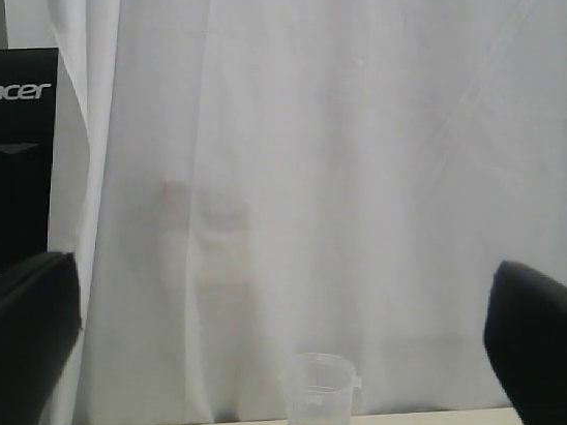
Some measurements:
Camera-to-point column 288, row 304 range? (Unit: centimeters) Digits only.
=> 72.2
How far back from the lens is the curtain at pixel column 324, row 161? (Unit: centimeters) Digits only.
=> 68.5
